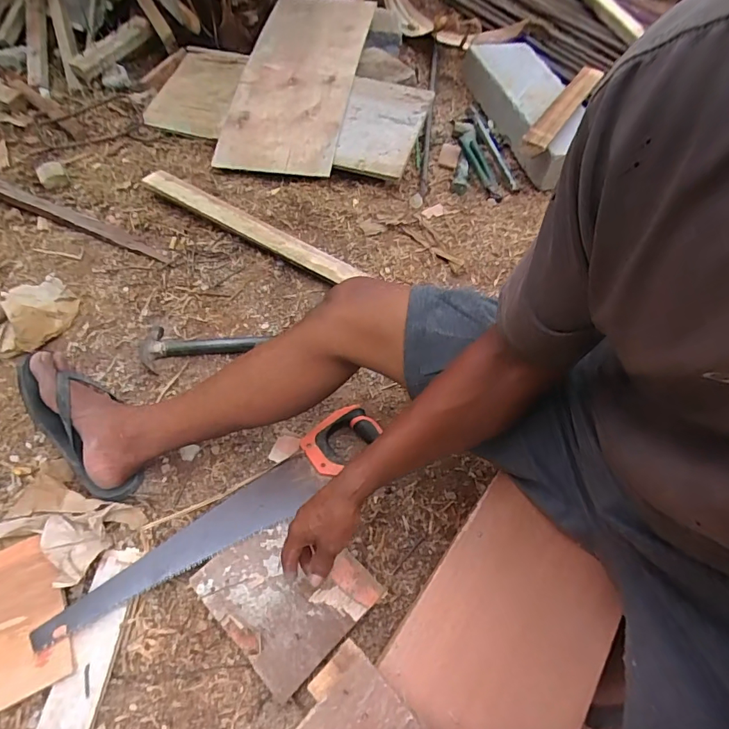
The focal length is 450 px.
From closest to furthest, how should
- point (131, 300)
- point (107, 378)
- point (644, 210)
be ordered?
point (644, 210)
point (107, 378)
point (131, 300)

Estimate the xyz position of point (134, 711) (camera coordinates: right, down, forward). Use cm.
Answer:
(-27.9, 42.1, 54.4)

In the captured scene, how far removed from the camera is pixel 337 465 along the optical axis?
27.48 inches

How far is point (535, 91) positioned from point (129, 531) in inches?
57.45

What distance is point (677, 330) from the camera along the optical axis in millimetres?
254

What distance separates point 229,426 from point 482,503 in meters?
0.355

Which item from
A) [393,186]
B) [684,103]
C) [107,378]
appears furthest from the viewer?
[393,186]

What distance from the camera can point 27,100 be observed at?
1478mm

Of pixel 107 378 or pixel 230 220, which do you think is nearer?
pixel 107 378

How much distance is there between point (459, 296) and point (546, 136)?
78.9cm

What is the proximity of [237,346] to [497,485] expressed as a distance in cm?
51.2

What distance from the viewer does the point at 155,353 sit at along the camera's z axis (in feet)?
2.680

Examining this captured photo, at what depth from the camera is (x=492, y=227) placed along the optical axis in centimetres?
110.2

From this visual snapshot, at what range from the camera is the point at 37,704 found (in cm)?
54.1

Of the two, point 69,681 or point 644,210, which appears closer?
point 644,210

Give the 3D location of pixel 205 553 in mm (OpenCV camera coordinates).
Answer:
(-221, 263, 624)

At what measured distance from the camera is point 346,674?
41.0 cm

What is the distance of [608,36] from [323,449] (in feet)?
7.039

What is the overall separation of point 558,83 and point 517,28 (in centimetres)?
50.3

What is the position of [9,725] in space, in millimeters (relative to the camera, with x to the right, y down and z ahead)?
(-418, 426, 529)

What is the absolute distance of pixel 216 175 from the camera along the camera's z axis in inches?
48.57

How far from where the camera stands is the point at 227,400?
1.990 feet

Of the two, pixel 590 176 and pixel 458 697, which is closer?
pixel 590 176
